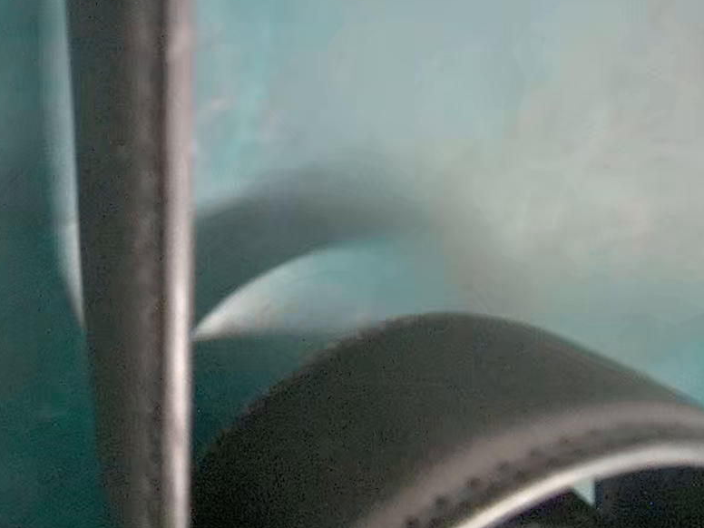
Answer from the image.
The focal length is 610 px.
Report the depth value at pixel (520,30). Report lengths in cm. ~12.2 centimeters.
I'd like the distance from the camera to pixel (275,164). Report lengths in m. ~0.094 meters.
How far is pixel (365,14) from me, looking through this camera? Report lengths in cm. ~10.1 centimeters.
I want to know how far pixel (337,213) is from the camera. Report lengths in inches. ~4.0 inches.
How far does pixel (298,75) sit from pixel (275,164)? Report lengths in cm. ~1.2 centimeters.
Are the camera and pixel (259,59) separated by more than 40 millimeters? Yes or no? Yes.
